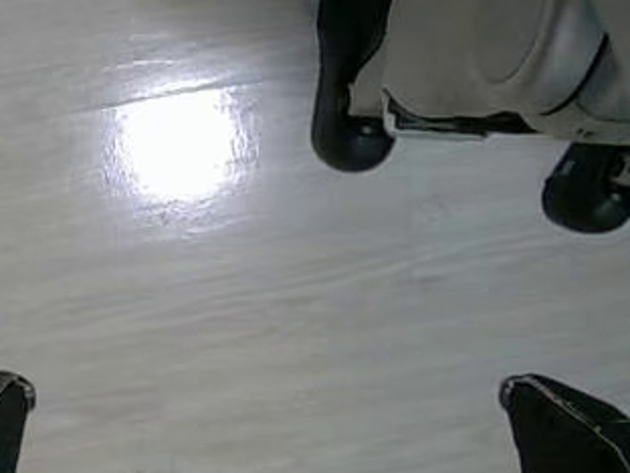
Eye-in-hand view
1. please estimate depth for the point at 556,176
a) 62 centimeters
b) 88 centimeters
a)
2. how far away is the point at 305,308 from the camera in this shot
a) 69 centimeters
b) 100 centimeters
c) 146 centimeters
a)
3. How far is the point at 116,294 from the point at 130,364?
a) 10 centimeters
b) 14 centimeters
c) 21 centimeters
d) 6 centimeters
d)
